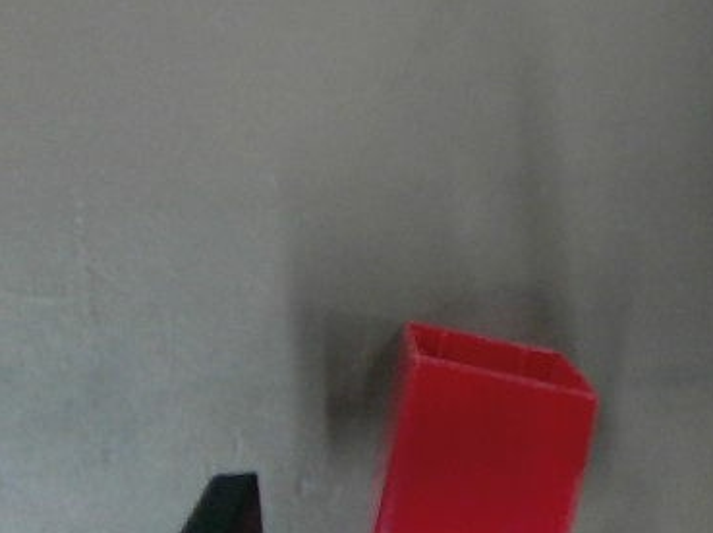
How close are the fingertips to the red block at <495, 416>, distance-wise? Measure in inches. approximately 1.1 in
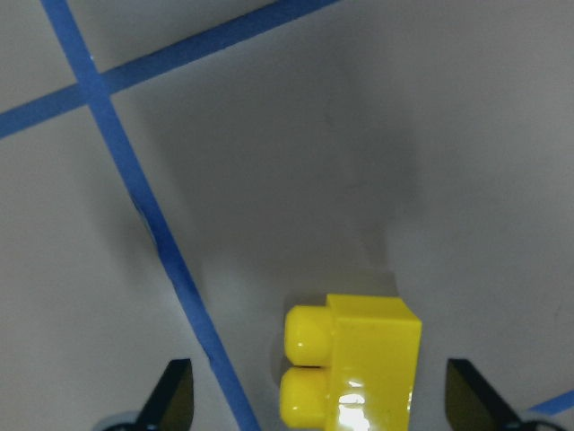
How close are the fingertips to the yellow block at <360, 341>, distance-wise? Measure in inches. approximately 0.8 in
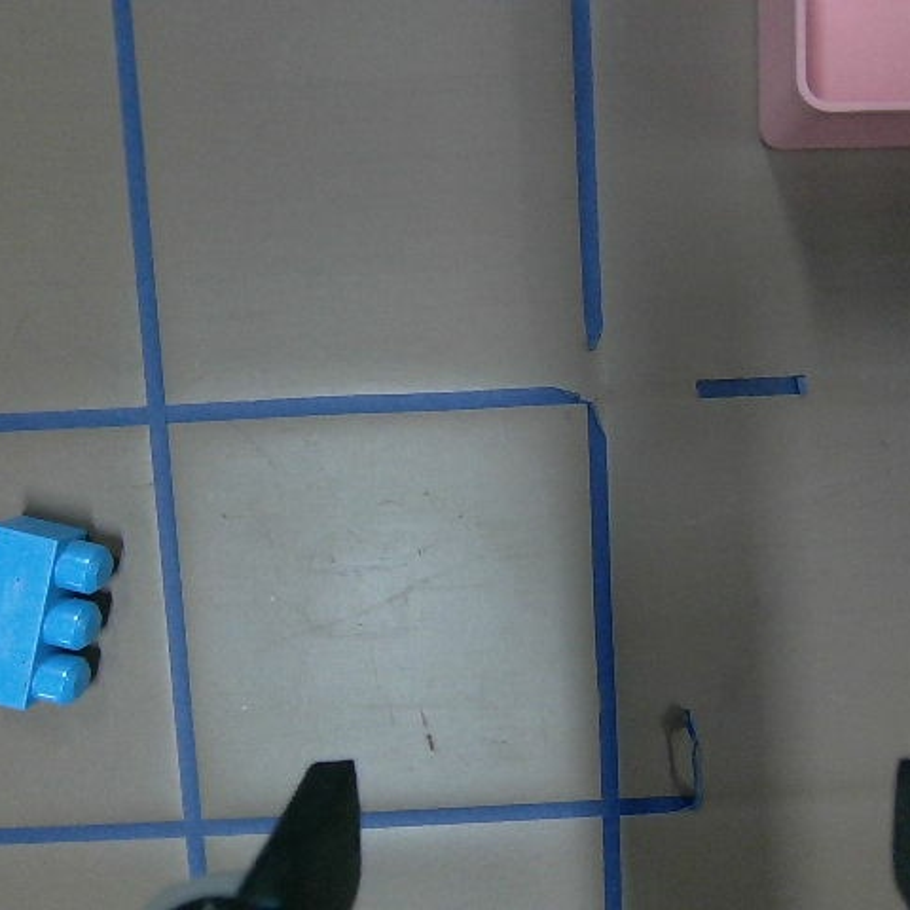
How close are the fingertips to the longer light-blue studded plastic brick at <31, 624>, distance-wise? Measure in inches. approximately 16.7 in
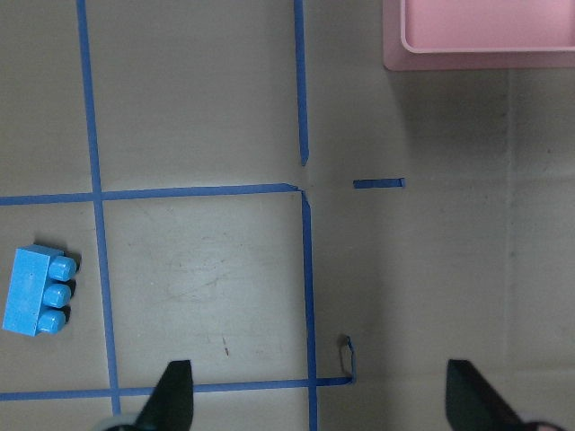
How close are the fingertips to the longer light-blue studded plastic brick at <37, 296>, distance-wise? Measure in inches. approximately 16.7 in
